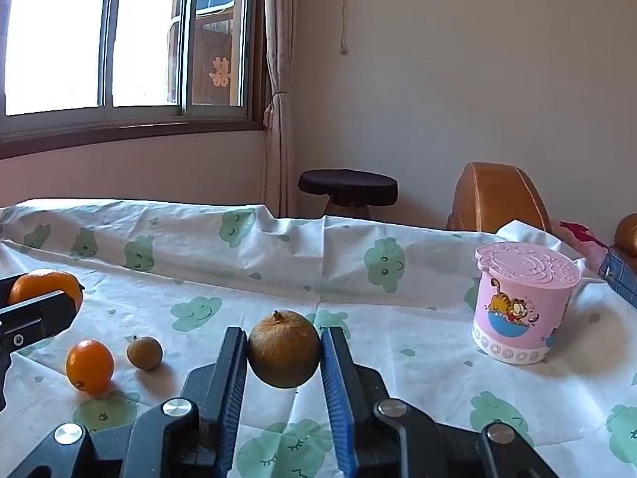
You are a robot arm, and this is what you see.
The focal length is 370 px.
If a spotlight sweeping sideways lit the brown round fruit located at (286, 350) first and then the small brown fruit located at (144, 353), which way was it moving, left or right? left
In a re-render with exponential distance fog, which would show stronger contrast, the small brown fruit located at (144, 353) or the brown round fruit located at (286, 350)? the brown round fruit
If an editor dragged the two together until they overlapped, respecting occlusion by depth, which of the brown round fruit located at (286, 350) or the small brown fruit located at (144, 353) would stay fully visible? the brown round fruit
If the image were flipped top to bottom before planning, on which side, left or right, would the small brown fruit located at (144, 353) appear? left
